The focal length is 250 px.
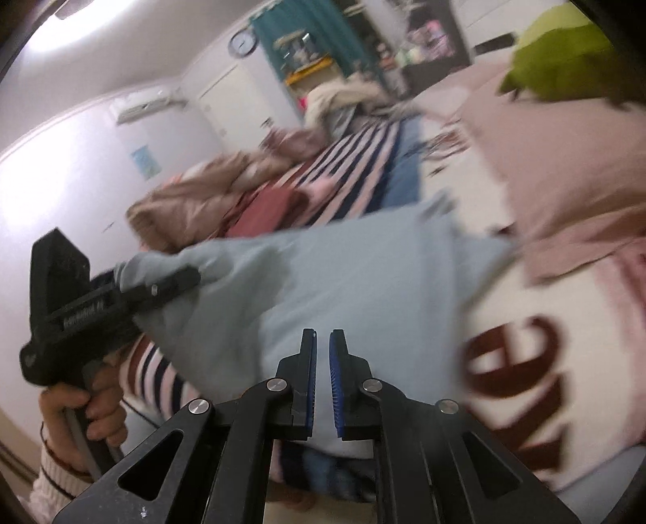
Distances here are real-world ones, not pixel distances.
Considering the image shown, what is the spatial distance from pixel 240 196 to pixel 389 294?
1.07m

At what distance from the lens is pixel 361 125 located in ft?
5.59

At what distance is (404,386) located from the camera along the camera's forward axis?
0.420 ft

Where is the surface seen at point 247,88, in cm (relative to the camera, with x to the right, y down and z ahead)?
(-99.1, -234.8, 264.1)

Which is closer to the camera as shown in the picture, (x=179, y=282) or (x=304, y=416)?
(x=304, y=416)

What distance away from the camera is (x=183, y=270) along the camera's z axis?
174 millimetres

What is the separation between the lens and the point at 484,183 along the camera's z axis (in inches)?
11.05

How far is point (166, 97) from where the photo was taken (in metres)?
2.26

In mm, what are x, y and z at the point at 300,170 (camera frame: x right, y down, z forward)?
(-94, -390, 1005)

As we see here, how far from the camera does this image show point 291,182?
90.2 cm

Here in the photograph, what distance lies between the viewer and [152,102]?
2.07m

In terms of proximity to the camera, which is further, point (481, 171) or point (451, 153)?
point (451, 153)

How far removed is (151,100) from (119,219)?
162.6 centimetres

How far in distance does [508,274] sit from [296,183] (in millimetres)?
781

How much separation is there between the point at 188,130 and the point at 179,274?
11.739ft

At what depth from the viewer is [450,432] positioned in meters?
0.05

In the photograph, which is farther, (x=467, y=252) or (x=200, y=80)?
(x=200, y=80)
